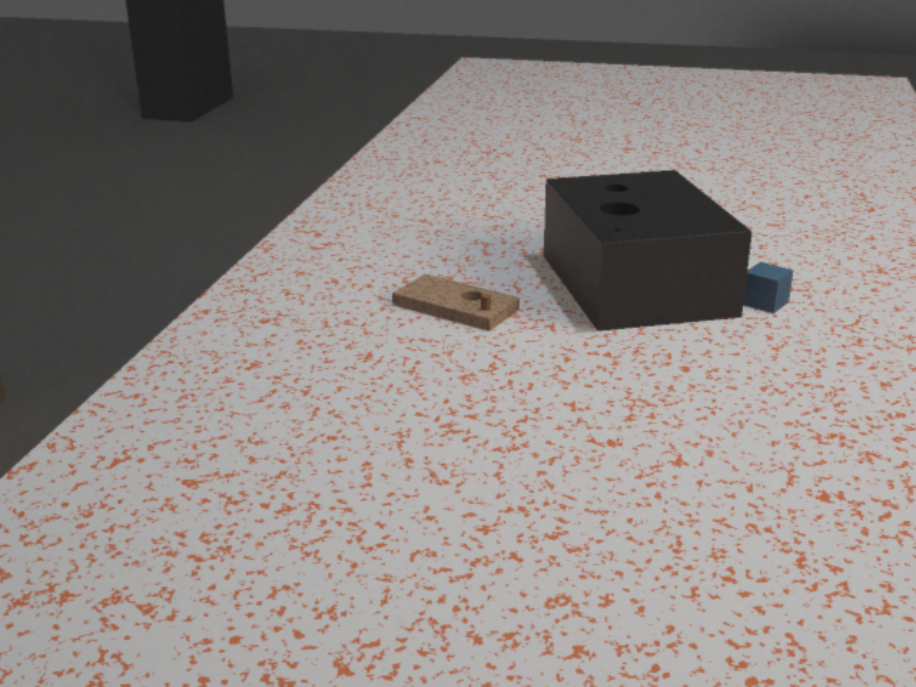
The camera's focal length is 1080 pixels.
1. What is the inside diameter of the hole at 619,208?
1 inch.
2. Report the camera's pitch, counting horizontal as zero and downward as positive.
27°.
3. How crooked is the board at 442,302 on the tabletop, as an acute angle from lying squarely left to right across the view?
33°.
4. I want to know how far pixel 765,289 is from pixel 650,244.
4 inches.
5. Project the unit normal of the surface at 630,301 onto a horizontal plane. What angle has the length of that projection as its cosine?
0°.
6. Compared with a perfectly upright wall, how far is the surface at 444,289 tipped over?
90°.
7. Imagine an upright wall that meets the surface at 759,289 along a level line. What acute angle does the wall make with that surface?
0°.
